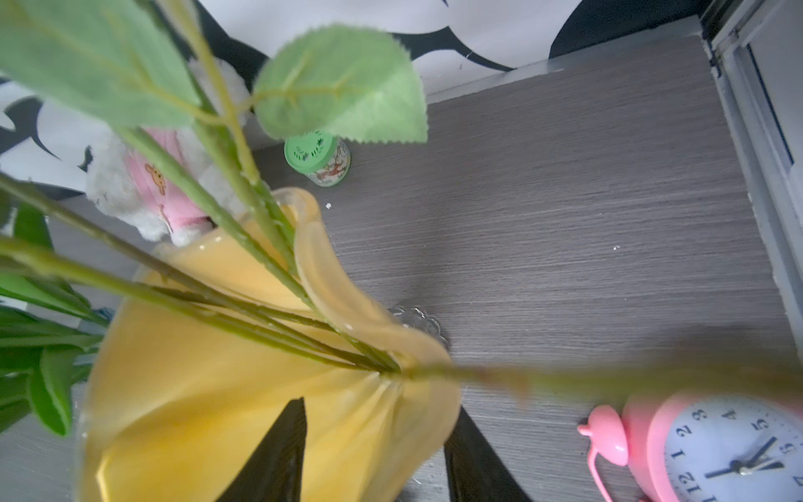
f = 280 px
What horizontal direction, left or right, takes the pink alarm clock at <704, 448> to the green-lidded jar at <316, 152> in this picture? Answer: left
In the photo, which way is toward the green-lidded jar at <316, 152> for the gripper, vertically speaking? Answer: up
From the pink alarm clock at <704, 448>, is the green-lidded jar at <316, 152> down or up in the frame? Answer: up
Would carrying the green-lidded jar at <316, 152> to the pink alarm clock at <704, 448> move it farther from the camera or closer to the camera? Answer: closer
